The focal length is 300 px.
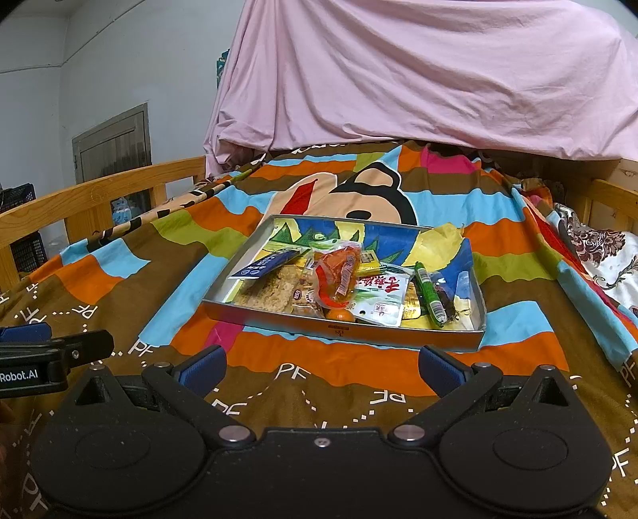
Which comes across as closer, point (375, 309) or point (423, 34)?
point (375, 309)

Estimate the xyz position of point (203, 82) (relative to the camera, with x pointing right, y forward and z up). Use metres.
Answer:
(-0.533, 1.046, 0.859)

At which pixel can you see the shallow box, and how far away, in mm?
[342,331], 329 mm

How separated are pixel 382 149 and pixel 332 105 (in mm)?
234

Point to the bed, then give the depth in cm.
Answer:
(119, 303), 31.0 cm

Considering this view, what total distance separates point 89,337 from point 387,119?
0.76 m

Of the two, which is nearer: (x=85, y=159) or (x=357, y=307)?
(x=357, y=307)

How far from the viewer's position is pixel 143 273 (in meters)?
0.37

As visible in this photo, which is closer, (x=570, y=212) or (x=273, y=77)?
(x=570, y=212)

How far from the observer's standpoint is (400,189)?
579mm

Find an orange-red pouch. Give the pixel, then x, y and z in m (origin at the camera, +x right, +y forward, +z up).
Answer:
(339, 275), at (0.020, 0.365, 0.000)

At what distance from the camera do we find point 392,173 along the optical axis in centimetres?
60.3

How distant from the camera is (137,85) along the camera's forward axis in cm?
111.8

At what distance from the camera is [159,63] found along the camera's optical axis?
1.04 m

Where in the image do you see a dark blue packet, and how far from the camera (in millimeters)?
(264,265), 398 millimeters

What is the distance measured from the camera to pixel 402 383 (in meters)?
0.28

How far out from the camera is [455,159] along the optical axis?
614 mm

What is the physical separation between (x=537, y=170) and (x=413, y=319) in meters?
0.74

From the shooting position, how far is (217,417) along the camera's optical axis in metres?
0.06

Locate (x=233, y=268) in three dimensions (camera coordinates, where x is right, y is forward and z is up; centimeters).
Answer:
(-13.7, 44.3, 1.1)

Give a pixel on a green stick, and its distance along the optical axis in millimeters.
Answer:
(429, 293), 361 millimeters

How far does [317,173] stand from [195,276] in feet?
1.21
